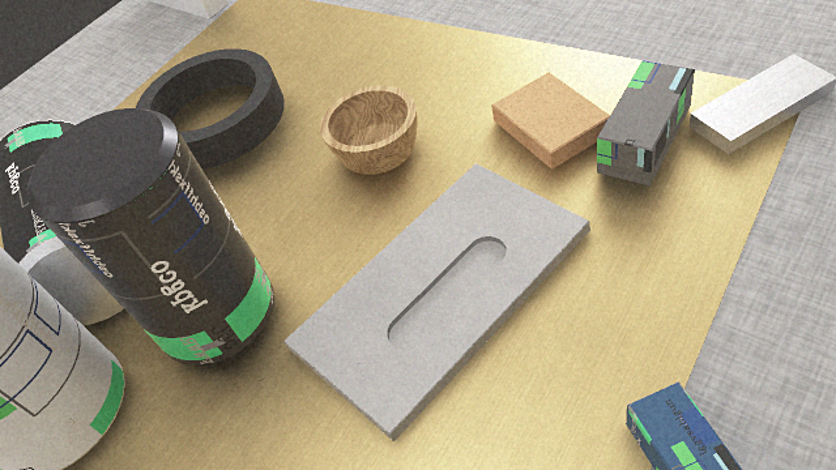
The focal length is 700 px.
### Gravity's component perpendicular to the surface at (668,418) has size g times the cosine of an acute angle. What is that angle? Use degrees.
0 deg

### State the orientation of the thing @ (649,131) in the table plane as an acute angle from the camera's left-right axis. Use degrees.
59 deg

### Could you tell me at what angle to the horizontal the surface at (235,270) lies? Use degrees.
90 deg

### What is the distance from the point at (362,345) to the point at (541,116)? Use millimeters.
172 millimetres

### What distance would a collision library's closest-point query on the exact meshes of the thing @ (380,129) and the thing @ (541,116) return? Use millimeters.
46 millimetres

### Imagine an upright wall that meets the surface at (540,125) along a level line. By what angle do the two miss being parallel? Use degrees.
90 deg

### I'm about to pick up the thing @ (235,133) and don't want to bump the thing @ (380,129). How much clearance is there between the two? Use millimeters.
51 millimetres

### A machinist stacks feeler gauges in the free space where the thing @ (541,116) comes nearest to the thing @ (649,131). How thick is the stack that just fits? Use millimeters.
4 millimetres

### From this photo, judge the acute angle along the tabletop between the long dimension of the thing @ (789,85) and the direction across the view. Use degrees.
29 deg

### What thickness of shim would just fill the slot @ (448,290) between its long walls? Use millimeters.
20 millimetres

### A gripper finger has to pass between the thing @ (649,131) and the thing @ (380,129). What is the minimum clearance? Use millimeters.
107 millimetres

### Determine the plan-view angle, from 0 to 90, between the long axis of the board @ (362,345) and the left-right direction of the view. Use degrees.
46 deg

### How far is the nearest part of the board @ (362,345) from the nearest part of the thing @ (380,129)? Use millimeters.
41 millimetres

